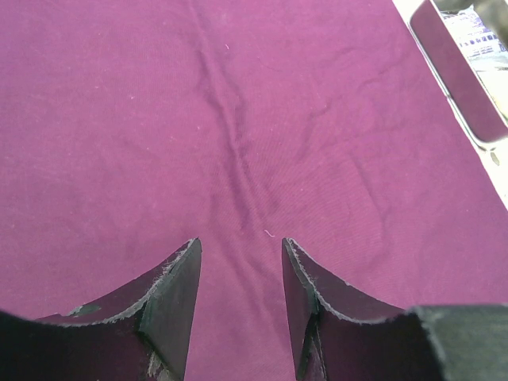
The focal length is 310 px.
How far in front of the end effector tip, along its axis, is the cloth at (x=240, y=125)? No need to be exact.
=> 16 centimetres
